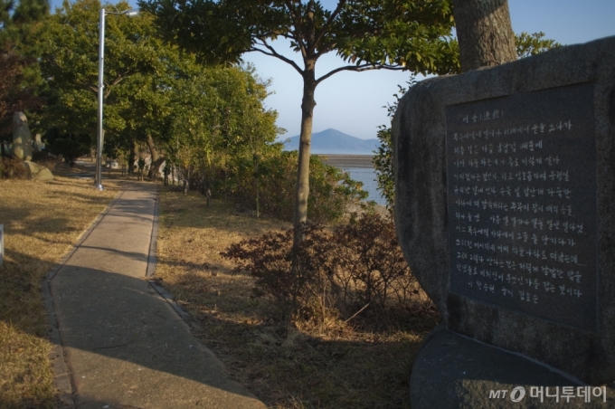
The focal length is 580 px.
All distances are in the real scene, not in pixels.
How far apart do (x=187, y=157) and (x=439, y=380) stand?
15025 millimetres

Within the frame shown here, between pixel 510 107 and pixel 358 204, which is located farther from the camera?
pixel 358 204

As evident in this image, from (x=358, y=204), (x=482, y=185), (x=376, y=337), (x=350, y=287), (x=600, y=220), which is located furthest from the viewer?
(x=358, y=204)

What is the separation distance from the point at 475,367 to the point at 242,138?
13.0m

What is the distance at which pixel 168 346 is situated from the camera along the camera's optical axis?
5020 mm

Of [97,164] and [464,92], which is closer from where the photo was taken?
[464,92]

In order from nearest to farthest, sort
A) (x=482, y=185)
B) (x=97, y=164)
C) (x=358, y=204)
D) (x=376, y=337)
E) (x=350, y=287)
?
(x=482, y=185), (x=376, y=337), (x=350, y=287), (x=358, y=204), (x=97, y=164)

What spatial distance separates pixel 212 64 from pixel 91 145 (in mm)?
31173

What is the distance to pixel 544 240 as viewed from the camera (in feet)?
11.3

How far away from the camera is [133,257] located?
870 cm

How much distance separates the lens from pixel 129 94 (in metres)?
24.2

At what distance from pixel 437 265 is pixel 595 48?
1.82 m

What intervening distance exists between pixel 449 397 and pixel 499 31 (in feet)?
10.0

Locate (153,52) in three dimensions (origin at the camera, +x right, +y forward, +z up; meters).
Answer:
(-6.50, 24.34, 6.38)

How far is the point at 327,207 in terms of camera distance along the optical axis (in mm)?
12664

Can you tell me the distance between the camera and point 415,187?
14.3 feet

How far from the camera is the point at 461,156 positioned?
157 inches

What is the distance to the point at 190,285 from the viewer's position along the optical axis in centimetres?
718

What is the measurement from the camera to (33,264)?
781 centimetres

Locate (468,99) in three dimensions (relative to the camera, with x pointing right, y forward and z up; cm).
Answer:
(109, 389, 71)

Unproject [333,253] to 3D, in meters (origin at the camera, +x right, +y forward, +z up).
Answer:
(0.24, 5.42, -0.46)

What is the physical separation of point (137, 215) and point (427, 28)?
9.25 meters

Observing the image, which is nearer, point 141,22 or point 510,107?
point 510,107
